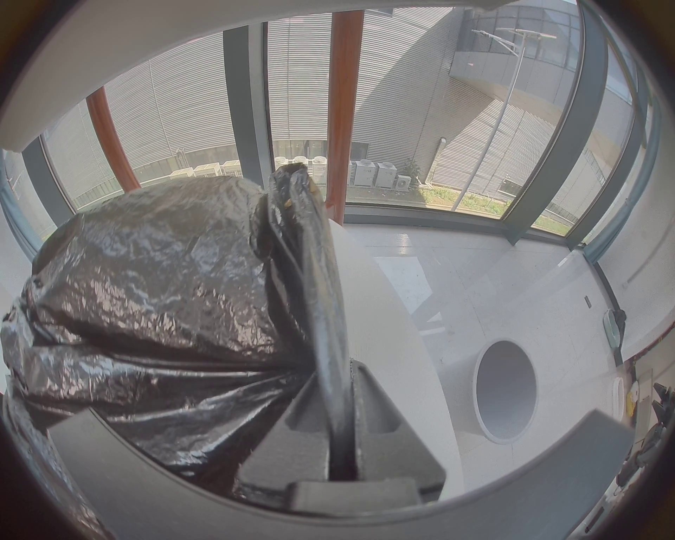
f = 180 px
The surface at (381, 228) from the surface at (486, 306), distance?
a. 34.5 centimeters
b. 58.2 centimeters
b.
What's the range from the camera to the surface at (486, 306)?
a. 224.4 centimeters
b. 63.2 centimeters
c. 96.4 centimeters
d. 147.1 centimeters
b.
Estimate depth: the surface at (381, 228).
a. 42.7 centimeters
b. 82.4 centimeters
b.
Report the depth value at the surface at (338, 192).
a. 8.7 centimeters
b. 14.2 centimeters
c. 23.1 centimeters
c.
